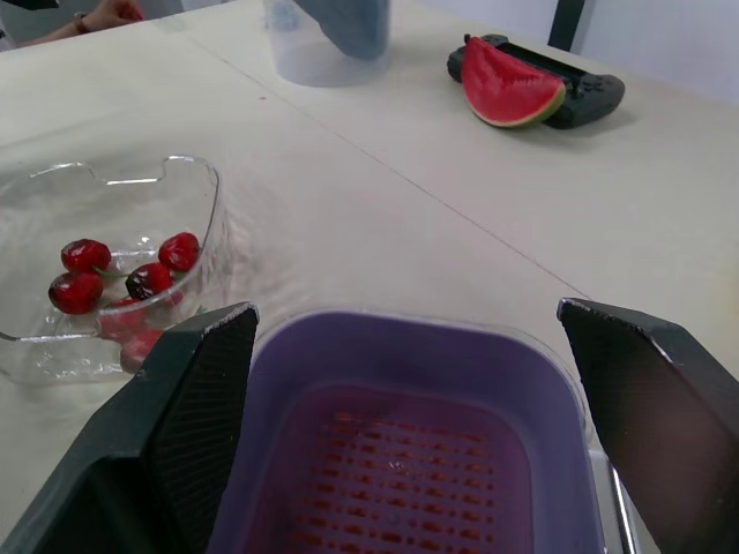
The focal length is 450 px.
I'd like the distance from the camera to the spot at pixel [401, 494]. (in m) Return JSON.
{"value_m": 0.227}
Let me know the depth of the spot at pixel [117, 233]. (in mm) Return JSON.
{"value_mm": 392}
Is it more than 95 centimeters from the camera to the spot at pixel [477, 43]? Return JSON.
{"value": false}
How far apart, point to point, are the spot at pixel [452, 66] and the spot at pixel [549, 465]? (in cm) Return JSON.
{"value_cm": 50.8}
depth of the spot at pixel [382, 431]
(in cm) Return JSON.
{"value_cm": 24.4}
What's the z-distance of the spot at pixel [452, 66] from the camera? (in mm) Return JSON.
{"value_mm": 569}
